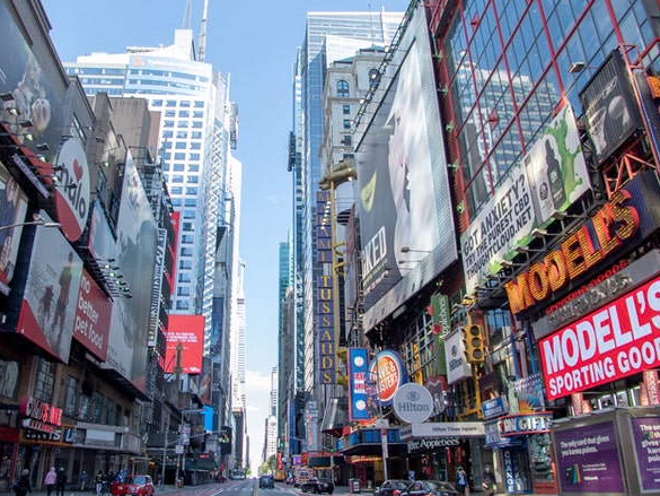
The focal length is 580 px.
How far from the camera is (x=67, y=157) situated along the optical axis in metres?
43.1

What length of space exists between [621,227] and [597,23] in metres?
11.2

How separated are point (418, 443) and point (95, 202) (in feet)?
114

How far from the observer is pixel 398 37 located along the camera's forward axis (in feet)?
209

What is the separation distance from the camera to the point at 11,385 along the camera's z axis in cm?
3923

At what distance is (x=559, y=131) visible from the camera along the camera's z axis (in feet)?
98.7

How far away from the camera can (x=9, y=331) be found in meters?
35.9

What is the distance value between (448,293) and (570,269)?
19.7 m

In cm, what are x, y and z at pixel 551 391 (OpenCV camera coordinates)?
(1129, 739, 3066)

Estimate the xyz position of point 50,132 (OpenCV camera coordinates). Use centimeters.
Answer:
(-2079, -852, 4139)

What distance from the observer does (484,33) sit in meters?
43.1

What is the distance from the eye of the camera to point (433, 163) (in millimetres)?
48431

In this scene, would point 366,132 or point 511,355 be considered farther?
point 366,132

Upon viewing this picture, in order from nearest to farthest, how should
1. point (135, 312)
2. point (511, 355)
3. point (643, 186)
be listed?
1. point (643, 186)
2. point (511, 355)
3. point (135, 312)

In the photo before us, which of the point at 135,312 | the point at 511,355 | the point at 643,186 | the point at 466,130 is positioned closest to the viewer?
the point at 643,186

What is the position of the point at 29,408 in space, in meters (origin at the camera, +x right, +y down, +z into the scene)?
(-20.77, 11.03, 38.56)

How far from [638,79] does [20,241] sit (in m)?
36.7

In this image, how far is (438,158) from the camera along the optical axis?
48.1m

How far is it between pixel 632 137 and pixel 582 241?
5.10 m

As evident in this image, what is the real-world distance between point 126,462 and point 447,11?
68.9 metres

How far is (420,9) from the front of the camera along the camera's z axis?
56639mm

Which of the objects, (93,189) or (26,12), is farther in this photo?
(93,189)

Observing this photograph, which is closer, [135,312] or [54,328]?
[54,328]
